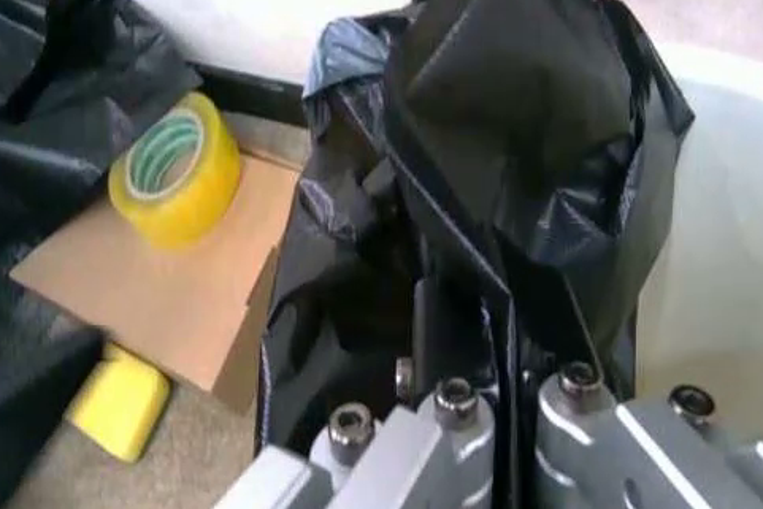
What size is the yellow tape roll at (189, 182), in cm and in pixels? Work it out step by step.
Physical span: about 11.5 cm
Endpoints: (143, 135), (221, 216)
Span in the image = sqrt((221 - 143)^2 + (216 - 135)^2) = 112 px
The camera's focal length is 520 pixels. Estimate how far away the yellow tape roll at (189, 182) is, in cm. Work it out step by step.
Distance from the camera = focal length * physical span / span in the image = 520 * 11.5 / 112 = 53.4 cm
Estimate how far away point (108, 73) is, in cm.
58.0
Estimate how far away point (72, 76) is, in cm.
57.7
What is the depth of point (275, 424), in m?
0.166
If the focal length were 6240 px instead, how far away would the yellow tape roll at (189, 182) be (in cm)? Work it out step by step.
Distance from the camera = focal length * physical span / span in the image = 6240 * 11.5 / 112 = 640.7 cm
